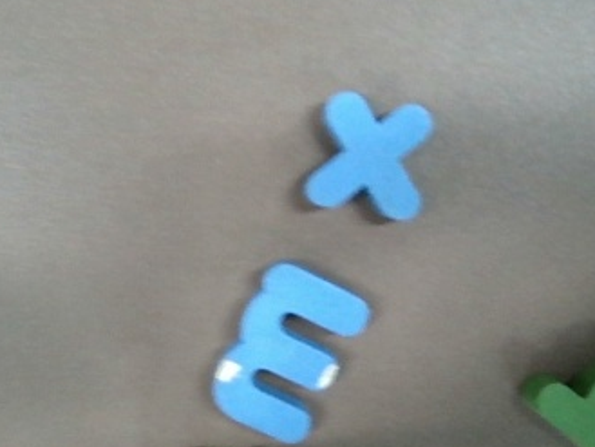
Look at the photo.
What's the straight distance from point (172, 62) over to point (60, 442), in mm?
88 mm.

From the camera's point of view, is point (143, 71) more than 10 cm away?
Yes.

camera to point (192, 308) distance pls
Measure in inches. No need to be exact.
6 in.

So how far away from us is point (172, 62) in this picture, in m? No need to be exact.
0.15 m.

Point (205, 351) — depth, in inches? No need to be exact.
6 in.

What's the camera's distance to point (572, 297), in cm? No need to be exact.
16 cm.

